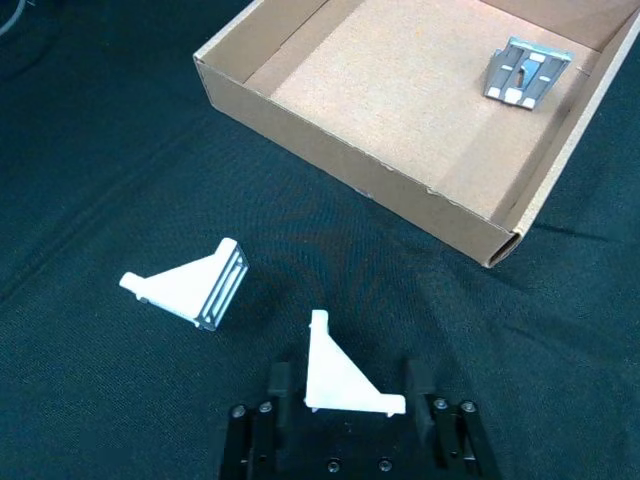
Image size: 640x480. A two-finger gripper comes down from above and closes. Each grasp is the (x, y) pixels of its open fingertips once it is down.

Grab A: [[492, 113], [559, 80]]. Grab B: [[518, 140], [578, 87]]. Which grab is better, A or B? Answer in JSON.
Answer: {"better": "A", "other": "blocked"}

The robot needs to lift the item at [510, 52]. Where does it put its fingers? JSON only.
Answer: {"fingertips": [[464, 64], [566, 108]]}

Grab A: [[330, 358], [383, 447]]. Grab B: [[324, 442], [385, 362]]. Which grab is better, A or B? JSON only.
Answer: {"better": "B", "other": "finger_hits_object"}

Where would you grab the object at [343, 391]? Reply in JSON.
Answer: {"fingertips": [[294, 314], [408, 420]]}

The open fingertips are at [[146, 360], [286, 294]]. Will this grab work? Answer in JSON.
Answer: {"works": false, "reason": "slips"}

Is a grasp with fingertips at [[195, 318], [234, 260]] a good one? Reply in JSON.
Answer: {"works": false, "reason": "too_narrow"}

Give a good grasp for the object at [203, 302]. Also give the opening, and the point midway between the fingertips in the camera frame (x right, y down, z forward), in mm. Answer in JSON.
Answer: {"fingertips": [[134, 327], [268, 259]], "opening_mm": 74, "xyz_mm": [-59, 26, 200]}

